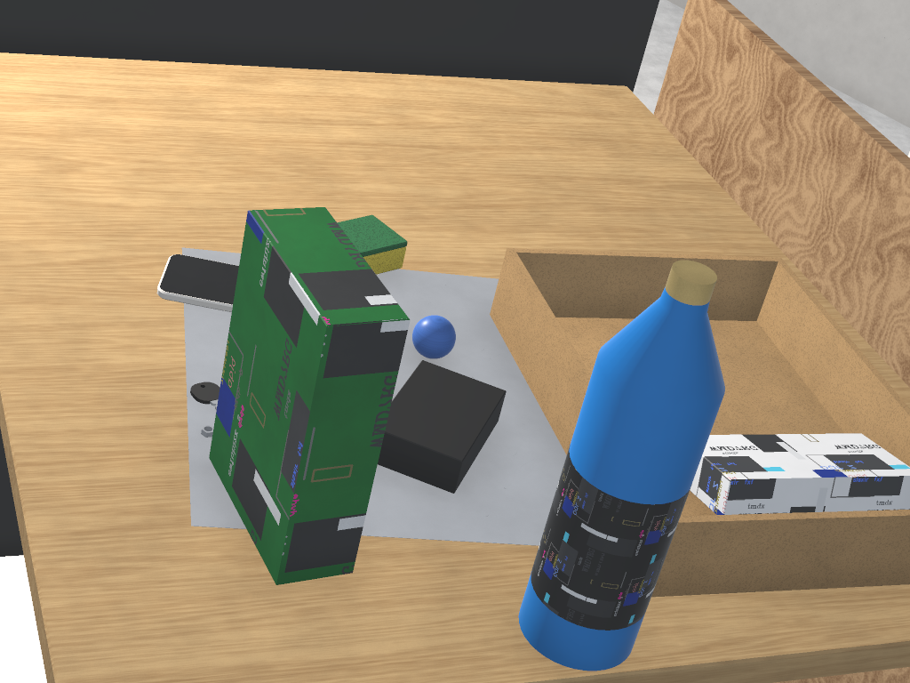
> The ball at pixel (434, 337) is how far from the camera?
1.42 m
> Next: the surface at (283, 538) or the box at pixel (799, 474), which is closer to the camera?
The surface at (283, 538)
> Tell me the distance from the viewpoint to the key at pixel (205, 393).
1.33 m
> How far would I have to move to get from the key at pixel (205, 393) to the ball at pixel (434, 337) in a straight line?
0.22 m
